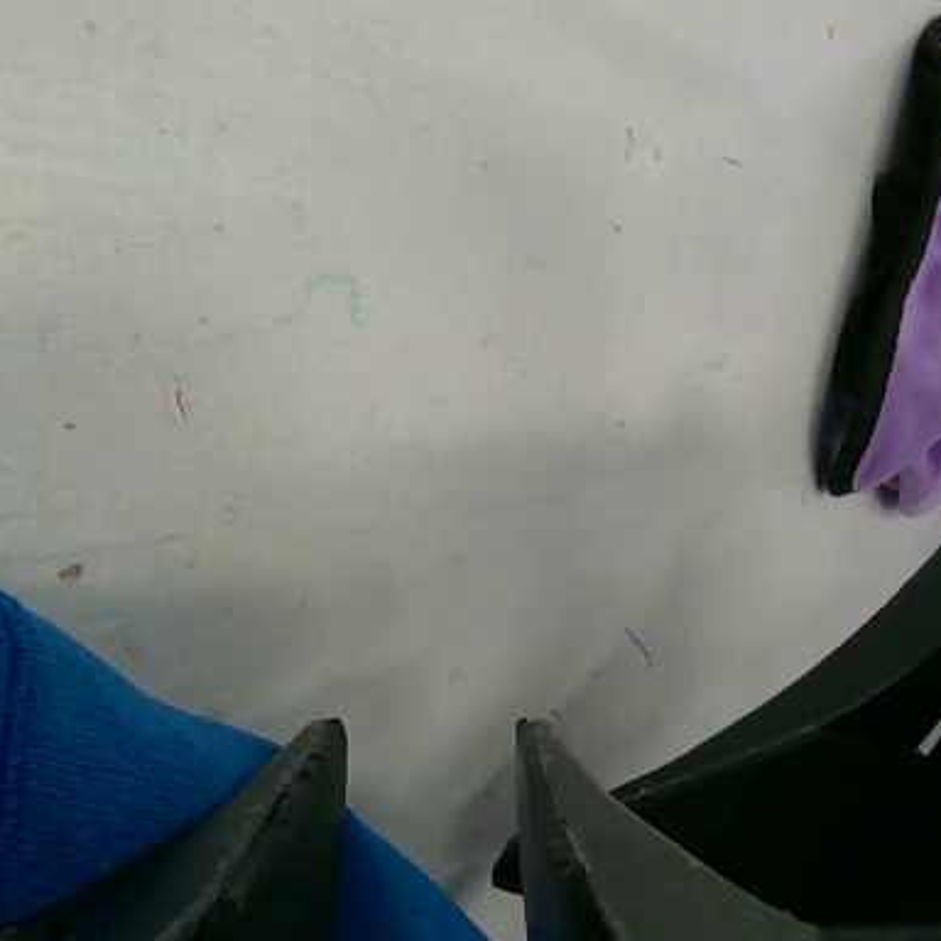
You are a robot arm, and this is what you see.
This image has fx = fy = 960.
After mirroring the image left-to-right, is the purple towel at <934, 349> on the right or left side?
left
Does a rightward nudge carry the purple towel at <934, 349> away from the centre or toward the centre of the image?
away from the centre
